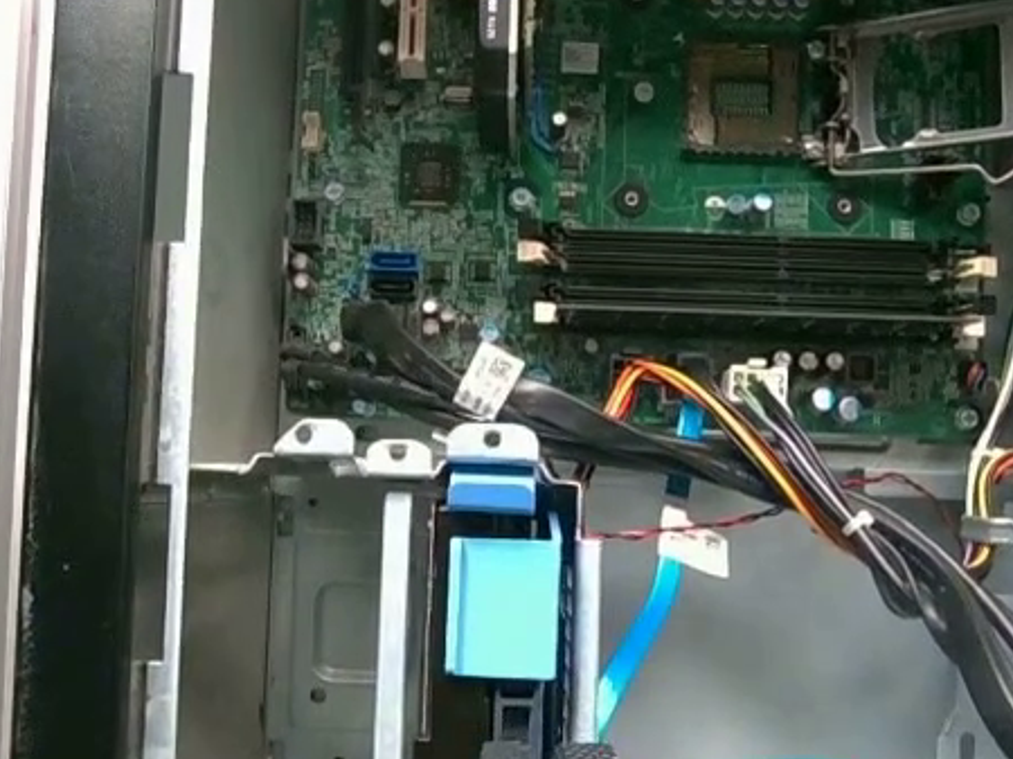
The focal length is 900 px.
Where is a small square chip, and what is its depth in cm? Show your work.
Position in the image: (428, 161)
Edge pixels: (429, 143), (429, 206)
Apparent size = 206 - 143 = 63 px
Real size: about 2.3 cm
Depth = focal length * real size / apparent size = 900 * 2.3 / 63 = 32.9 cm
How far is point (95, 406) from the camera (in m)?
0.156
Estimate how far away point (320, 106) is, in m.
0.319
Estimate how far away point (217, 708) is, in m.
0.259
